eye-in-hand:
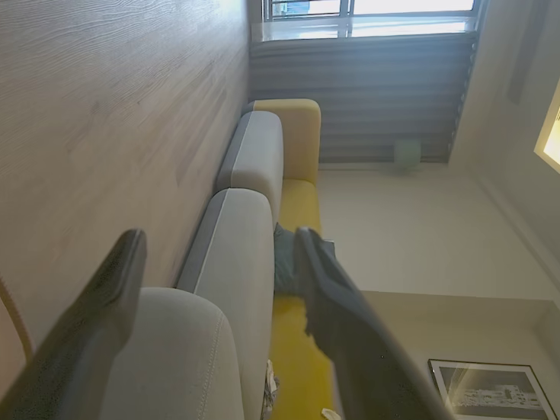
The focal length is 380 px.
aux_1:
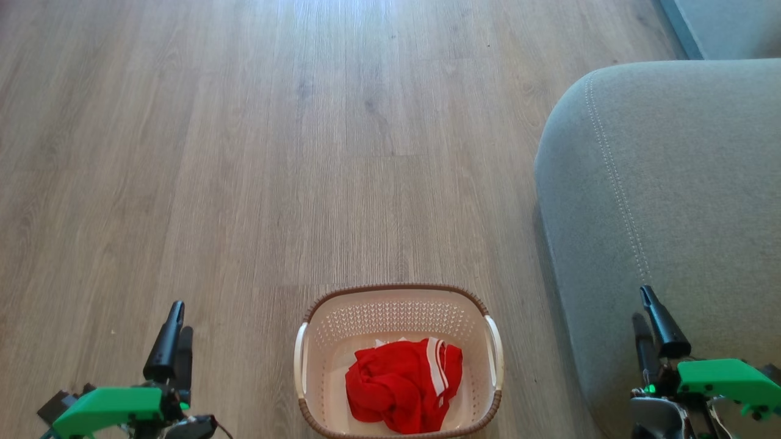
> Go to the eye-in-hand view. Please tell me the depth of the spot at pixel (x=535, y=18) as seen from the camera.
about 2.99 metres
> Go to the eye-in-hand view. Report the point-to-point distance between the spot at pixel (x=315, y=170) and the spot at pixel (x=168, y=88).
about 1.94 metres
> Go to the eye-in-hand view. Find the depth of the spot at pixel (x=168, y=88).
about 1.30 metres
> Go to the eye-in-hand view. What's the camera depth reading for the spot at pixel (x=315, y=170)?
about 3.12 metres
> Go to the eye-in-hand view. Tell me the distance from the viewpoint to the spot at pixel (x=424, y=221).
about 3.17 metres
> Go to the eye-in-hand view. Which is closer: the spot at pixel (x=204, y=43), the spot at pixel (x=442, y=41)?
the spot at pixel (x=204, y=43)
